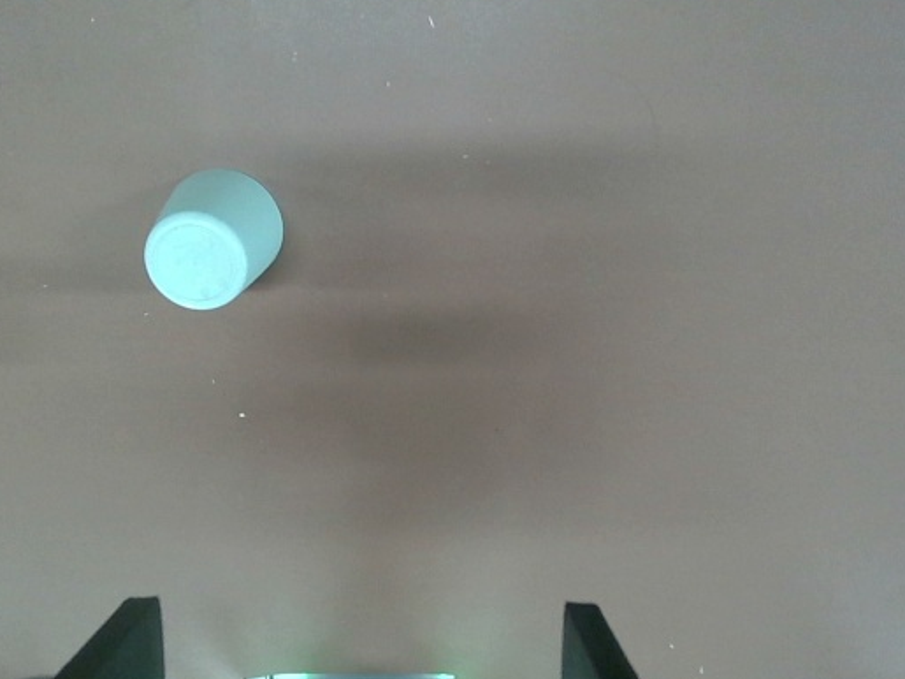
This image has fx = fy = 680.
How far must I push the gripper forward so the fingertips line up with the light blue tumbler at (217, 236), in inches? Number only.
8.5
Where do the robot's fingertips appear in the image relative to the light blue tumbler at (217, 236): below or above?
below
